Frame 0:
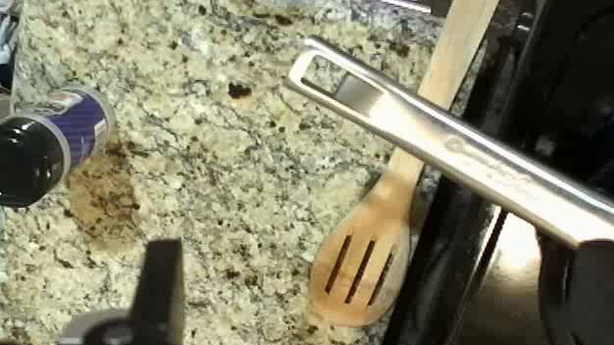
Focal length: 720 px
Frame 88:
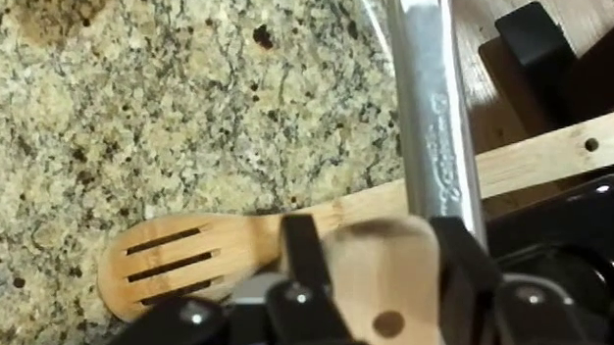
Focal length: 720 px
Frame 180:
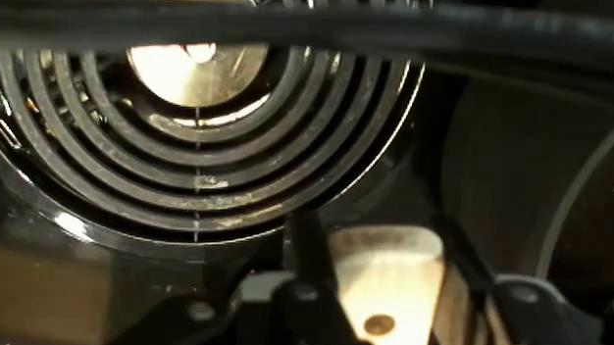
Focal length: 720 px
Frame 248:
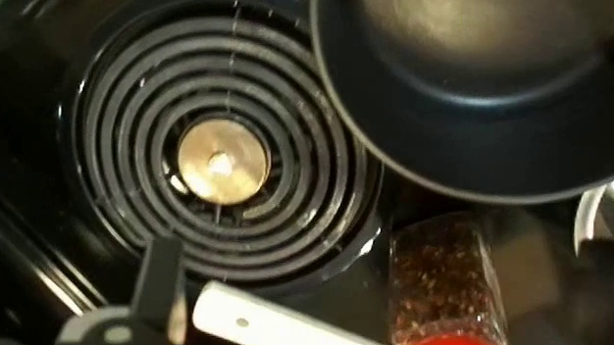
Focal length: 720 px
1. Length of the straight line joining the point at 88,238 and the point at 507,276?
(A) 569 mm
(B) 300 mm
B
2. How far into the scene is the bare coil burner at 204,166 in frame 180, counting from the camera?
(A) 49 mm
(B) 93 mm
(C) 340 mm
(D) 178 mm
C
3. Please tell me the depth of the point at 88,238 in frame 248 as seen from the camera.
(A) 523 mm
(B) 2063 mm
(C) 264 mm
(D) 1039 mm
A
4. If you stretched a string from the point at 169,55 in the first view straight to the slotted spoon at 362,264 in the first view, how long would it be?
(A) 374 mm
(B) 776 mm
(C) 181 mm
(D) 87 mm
C
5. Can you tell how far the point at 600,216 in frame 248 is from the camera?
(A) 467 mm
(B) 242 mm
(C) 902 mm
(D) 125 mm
A
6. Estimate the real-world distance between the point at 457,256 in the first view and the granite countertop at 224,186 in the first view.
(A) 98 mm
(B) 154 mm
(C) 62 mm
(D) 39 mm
B
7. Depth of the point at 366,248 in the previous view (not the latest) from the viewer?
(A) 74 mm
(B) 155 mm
B
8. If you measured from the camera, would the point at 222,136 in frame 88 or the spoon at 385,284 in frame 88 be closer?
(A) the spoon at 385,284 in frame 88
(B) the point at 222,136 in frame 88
A
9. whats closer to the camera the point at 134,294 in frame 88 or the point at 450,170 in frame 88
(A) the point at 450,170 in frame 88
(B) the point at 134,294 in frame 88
A
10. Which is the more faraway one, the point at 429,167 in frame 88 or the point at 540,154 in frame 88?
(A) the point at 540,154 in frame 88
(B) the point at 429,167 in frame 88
A
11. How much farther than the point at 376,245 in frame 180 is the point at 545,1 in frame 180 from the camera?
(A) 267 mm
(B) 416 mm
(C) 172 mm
C
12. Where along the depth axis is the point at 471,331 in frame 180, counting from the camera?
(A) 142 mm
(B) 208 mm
A
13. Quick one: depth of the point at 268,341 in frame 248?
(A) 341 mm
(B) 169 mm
A
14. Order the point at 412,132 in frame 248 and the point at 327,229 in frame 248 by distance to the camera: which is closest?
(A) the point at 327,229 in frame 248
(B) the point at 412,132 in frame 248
B
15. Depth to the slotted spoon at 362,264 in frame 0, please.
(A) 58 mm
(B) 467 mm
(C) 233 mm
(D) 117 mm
B
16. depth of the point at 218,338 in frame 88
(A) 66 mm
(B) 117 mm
B
